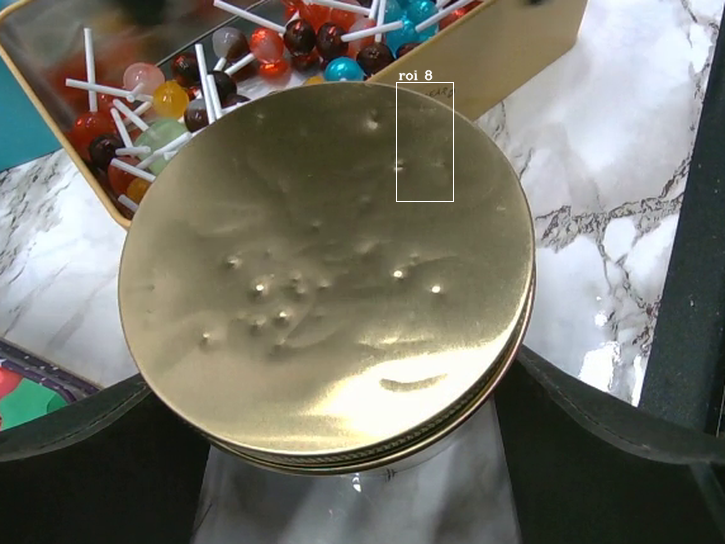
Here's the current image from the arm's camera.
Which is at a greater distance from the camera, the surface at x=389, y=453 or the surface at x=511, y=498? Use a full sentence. Comparing how far the surface at x=389, y=453 and the surface at x=511, y=498 are from the camera, the farther is the surface at x=511, y=498.
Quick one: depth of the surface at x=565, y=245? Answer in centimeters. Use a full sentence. In this image, the depth of the surface at x=565, y=245 is roughly 16.5 cm.
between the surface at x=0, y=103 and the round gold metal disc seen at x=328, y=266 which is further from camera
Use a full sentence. In this photo, of the surface at x=0, y=103 and the round gold metal disc seen at x=328, y=266, the more distant one is the surface at x=0, y=103.
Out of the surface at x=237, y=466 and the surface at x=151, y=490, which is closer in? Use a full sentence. Between the surface at x=151, y=490 and the surface at x=237, y=466, the nearer to the camera turns out to be the surface at x=151, y=490.
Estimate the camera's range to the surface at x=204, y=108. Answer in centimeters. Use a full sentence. From the lens, the surface at x=204, y=108 is about 18.9 cm away.
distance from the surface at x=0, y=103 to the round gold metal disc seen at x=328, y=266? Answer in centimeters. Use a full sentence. distance from the surface at x=0, y=103 to the round gold metal disc seen at x=328, y=266 is roughly 17.1 cm
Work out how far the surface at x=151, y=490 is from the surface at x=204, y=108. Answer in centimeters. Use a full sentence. The real-world distance between the surface at x=151, y=490 and the surface at x=204, y=108 is approximately 13.9 cm.
